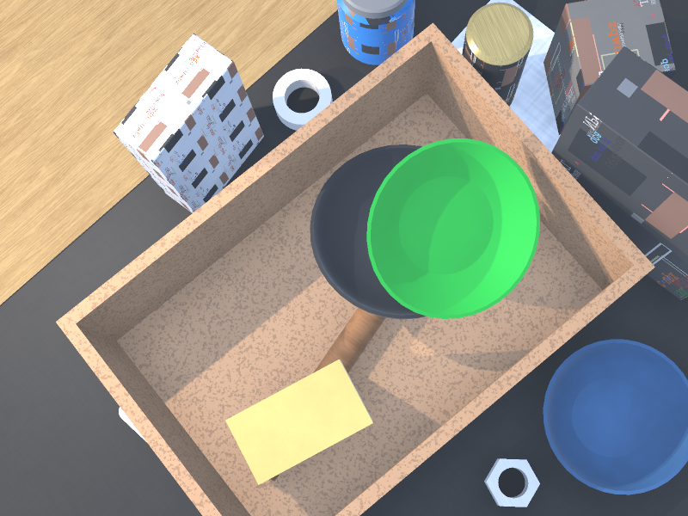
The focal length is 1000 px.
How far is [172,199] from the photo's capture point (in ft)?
3.003

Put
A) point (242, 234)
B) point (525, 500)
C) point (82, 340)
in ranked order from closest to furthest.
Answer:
1. point (82, 340)
2. point (525, 500)
3. point (242, 234)

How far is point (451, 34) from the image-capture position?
3.062 ft

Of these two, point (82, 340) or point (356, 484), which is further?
point (356, 484)

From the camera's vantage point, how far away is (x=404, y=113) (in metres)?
0.915

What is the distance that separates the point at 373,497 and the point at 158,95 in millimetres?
337

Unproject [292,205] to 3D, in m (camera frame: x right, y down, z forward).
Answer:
(-0.046, -0.047, 0.903)

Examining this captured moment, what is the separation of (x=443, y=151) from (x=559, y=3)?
26.3cm

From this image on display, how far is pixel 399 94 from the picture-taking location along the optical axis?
86.2 centimetres

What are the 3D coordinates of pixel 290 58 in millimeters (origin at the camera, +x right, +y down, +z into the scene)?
(-50, -187, 936)

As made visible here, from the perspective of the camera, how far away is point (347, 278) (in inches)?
32.97

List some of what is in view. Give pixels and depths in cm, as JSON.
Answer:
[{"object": "block", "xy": [299, 421], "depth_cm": 76.1}, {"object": "nut", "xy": [525, 493], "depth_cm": 83.0}, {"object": "box", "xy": [598, 43], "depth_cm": 79.3}]

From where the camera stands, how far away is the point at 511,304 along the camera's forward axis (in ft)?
2.876

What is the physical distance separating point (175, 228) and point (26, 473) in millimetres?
272

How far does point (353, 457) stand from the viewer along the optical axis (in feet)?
2.814

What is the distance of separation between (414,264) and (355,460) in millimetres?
186

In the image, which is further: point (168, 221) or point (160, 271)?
point (168, 221)

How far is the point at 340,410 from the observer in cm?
76.1
